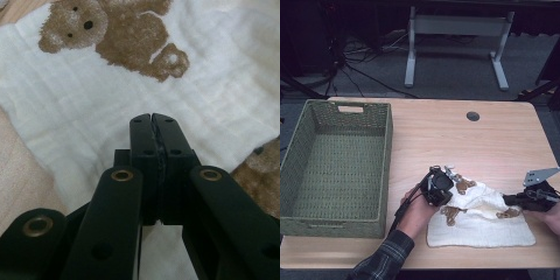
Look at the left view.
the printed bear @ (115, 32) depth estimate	0.127 m
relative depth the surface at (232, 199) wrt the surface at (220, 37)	-0.053 m
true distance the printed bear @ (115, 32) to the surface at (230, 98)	0.065 m
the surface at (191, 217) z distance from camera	0.075 m
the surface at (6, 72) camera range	0.117 m
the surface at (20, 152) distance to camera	0.108 m
